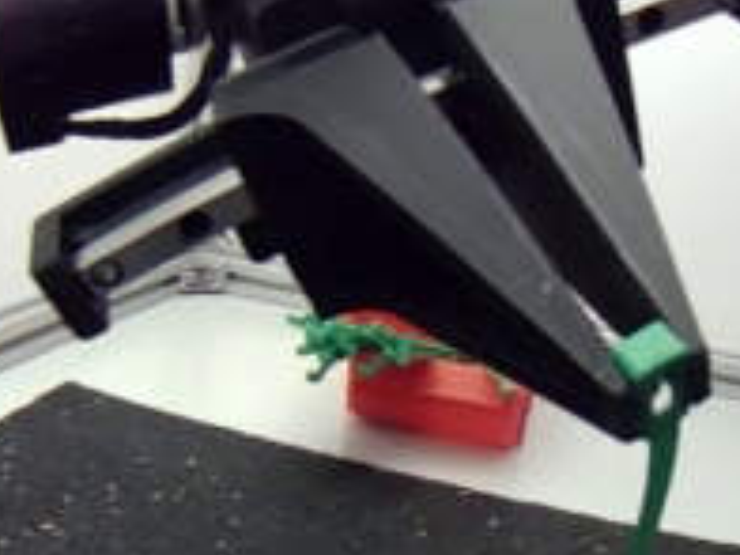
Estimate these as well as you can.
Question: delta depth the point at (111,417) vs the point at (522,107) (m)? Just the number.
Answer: 0.45

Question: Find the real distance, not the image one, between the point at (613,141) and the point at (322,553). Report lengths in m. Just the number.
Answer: 0.36

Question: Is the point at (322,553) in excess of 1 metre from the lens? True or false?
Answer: false

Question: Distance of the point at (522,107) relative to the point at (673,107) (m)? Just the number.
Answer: 0.76

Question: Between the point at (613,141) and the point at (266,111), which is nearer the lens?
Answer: point at (613,141)

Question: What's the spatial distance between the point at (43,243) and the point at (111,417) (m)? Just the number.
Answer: 0.44

